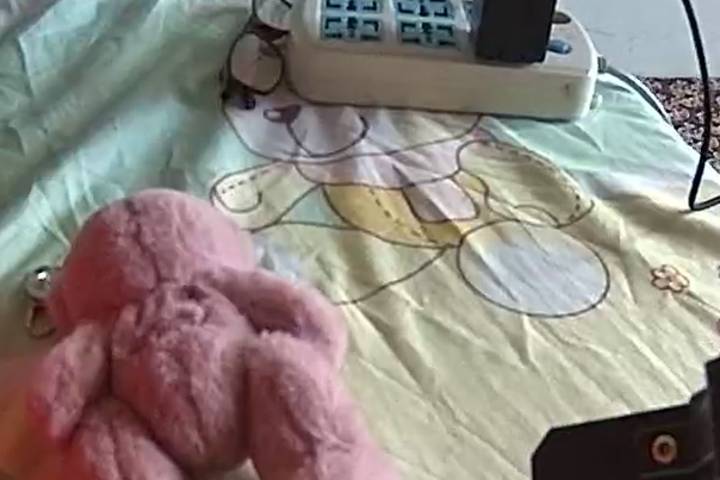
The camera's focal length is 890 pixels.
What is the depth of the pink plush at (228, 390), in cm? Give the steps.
Real span ≈ 8.9 cm
Edge pixels: (67, 446), (345, 351)
Span in pixels = √((345 − 67)² + (446 − 351)²) = 294 px
Depth = focal length × real span / span in pixels = 890 × 8.9 / 294 = 26.9 cm
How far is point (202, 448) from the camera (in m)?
0.246
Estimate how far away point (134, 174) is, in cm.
38.8
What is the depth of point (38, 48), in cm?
46.2
